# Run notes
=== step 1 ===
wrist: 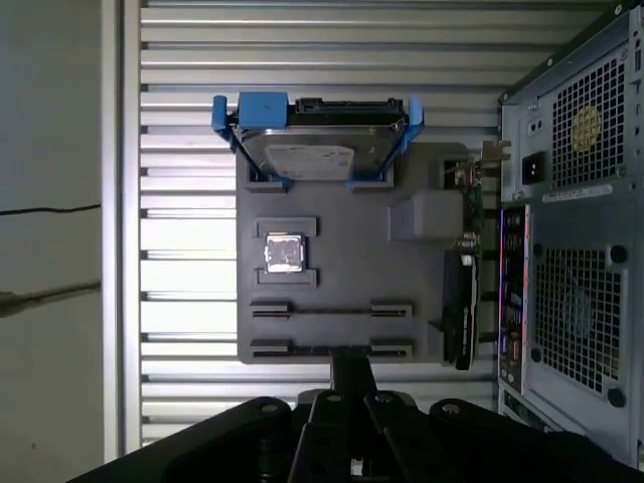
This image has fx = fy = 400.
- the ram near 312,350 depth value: 14 inches
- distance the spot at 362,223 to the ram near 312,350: 5 inches
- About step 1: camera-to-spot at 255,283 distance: 14 inches
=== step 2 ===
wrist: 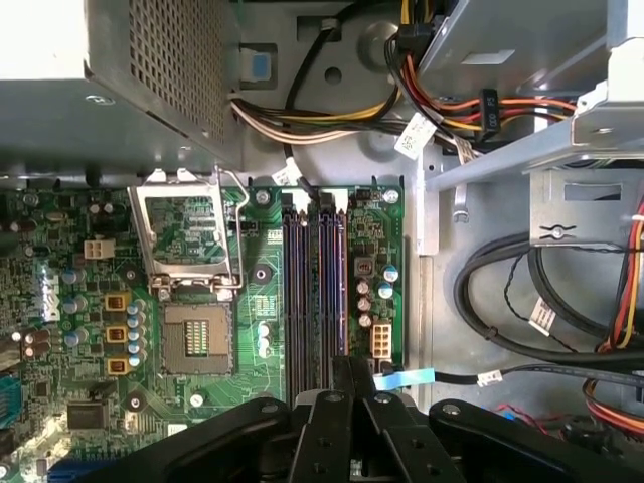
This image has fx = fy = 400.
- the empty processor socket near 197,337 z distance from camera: 9 inches
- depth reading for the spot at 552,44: 6 inches
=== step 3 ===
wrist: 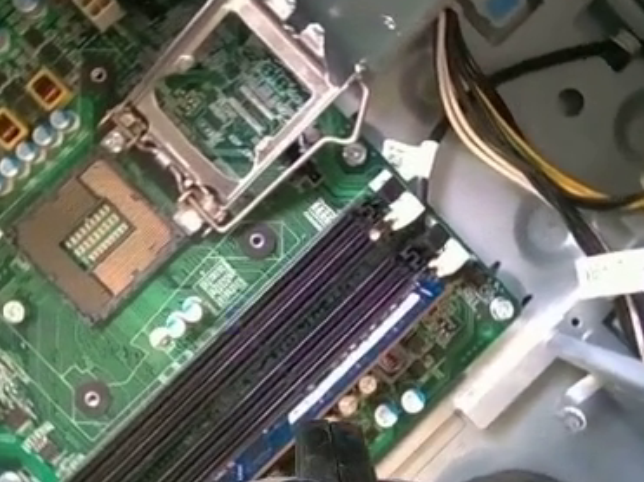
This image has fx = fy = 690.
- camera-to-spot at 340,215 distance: 9 inches
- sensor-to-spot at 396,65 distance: 9 inches
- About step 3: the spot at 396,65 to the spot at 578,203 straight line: 3 inches
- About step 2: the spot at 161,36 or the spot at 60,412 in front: the spot at 161,36
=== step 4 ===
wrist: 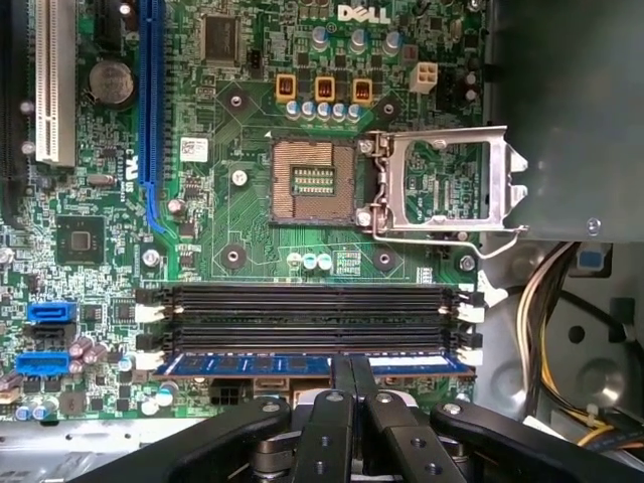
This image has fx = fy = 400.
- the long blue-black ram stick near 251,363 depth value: 7 inches
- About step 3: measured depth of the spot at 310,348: 9 inches
